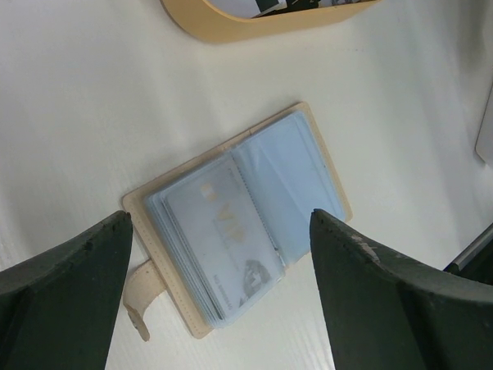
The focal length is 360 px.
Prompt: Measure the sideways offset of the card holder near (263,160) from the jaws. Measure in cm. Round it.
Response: It comes to 3 cm right.

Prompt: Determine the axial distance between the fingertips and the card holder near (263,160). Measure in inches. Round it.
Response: 3 in from the fingertips.

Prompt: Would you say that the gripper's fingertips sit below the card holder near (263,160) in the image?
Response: Yes.

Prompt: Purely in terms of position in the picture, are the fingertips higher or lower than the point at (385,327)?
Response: In the picture, the fingertips appear higher than the point at (385,327).

